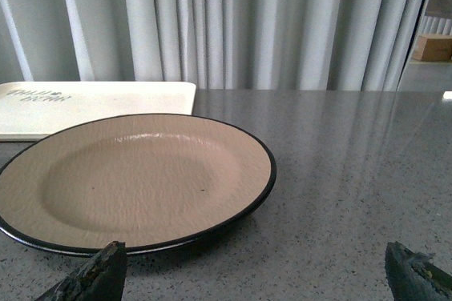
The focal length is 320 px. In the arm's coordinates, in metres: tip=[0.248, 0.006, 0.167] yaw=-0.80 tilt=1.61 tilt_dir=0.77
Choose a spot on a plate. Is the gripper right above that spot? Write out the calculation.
Plate: at (127, 177)
Where the gripper would land: below the image
Gap right in the image ≈ -0.098 m
Gap up in the image ≈ 0.185 m
Image right, in the arm's axes = (cos(yaw), sin(yaw)) = (cos(-0.80), sin(-0.80)) = (0.697, -0.717)
Image up, in the arm's axes = (-sin(yaw), cos(yaw)) = (0.717, 0.697)
Move = gap right × image right + gap up × image up = -0.098 × (0.697, -0.717) + 0.185 × (0.717, 0.697) = (0.064, 0.199) m
Target = tip + move = (0.248, 0.006) + (0.064, 0.199) = (0.312, 0.205) m
Distance to move = √(0.064² + 0.199²) = 0.209 m
Lined up (within 0.02 m)? 0.209 ≥ 0.02, so no
